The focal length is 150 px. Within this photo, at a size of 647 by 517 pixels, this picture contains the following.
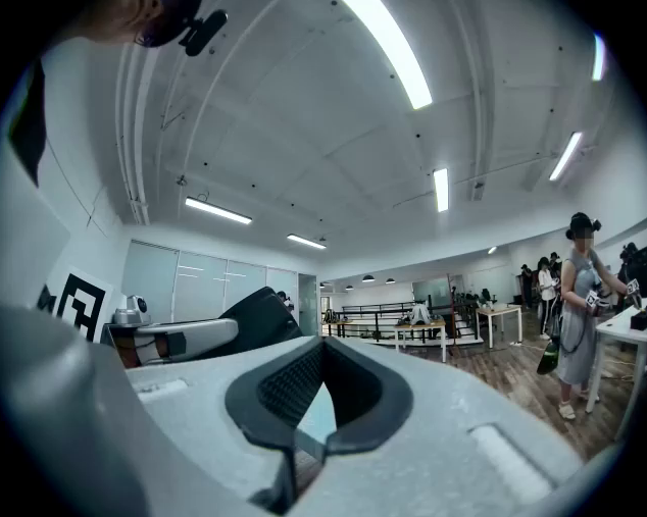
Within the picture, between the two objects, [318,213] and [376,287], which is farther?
[376,287]

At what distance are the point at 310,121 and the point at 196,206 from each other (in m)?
2.15

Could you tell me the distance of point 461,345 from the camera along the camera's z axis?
245.9cm

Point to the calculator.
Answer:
[257,316]

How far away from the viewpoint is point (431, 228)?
11.596 feet

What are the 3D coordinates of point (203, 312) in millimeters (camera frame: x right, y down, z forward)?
(-2508, 1122, 2670)

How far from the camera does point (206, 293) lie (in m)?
2.81

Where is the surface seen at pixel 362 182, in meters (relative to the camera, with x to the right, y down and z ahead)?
(0.809, -1.591, 2.957)

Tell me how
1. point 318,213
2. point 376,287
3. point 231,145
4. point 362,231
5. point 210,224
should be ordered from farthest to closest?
point 376,287, point 362,231, point 318,213, point 210,224, point 231,145

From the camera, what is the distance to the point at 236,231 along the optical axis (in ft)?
11.91

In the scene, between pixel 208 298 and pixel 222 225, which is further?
pixel 222 225

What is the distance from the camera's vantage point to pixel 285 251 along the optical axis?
465.7 cm

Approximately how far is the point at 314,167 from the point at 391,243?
290.8cm

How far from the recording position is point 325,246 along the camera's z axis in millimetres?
4194

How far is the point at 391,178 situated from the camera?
2.81 meters

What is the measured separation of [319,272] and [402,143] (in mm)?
4533

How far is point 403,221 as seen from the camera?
405.3cm

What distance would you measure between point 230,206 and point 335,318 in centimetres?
405.1
